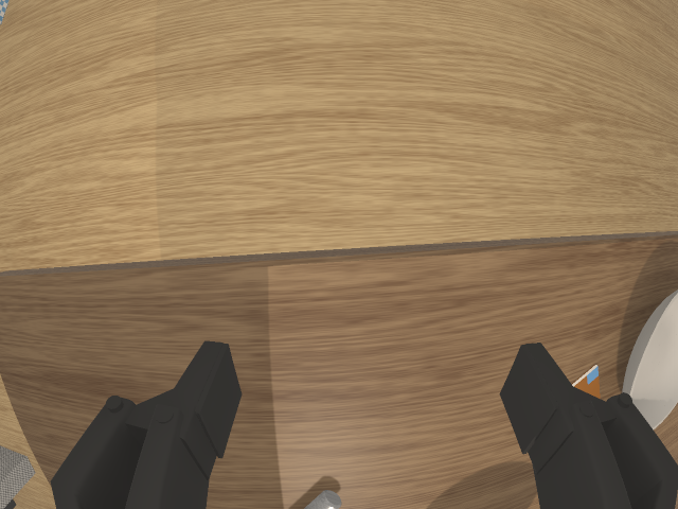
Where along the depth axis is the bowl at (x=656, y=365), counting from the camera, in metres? From the lens, the bowl at (x=656, y=365) is about 0.16 metres away.
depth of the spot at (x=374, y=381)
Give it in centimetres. The spot at (x=374, y=381) appears at a camera distance of 14 centimetres.
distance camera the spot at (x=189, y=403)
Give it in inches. Looking through the camera, the spot at (x=189, y=403) is about 3 inches away.
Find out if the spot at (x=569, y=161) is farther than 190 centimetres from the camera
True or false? False
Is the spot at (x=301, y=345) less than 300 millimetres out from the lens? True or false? True
